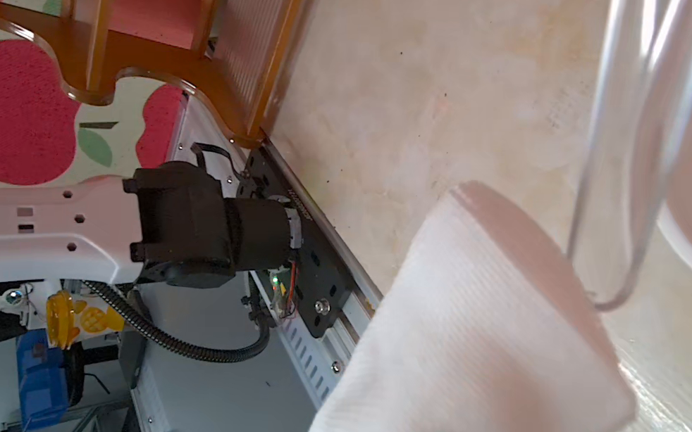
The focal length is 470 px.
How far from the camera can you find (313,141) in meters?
0.435

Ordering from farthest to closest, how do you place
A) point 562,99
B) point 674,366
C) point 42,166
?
point 42,166, point 562,99, point 674,366

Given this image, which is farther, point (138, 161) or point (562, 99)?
point (138, 161)

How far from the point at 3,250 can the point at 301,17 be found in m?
0.301

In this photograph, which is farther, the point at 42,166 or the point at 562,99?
the point at 42,166

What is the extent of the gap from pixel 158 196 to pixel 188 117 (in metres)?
0.326

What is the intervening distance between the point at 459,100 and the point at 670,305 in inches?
6.52

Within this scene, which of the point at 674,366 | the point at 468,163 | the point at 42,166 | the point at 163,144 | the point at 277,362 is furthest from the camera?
the point at 163,144

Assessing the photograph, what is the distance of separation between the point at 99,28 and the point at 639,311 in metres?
0.426

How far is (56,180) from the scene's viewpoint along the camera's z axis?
2.176ft

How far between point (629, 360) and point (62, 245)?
0.332m

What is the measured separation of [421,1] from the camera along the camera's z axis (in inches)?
13.39

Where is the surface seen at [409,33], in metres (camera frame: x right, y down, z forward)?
(0.046, -0.122, 0.348)

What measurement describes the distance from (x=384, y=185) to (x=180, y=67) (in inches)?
12.09

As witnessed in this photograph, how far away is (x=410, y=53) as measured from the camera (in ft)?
1.137

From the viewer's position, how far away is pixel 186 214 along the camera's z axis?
360 millimetres

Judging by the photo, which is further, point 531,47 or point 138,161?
point 138,161

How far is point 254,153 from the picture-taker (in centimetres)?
49.8

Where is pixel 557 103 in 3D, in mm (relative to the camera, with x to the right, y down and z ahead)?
(117, -58, 261)

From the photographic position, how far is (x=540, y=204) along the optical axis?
267 mm

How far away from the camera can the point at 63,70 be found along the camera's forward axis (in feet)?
1.404

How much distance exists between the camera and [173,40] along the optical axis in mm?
617

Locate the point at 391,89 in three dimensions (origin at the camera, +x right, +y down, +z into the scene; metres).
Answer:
(0.035, -0.088, 0.360)
